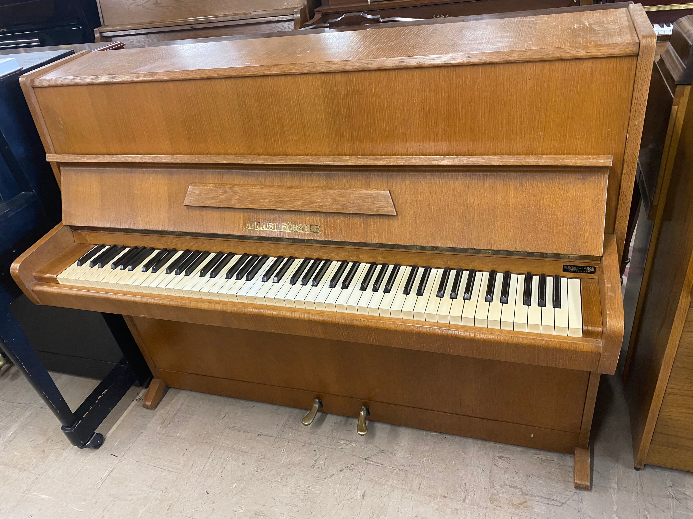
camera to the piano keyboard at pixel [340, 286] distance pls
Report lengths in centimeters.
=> about 140.1cm
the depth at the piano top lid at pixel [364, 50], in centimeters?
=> about 139.3cm
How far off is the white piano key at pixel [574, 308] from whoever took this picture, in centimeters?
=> about 125.1cm
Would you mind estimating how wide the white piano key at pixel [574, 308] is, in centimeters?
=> about 2.7cm
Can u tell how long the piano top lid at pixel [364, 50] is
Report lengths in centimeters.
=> about 132.4cm
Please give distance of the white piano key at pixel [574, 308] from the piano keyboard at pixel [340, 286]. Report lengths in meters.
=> about 0.482m
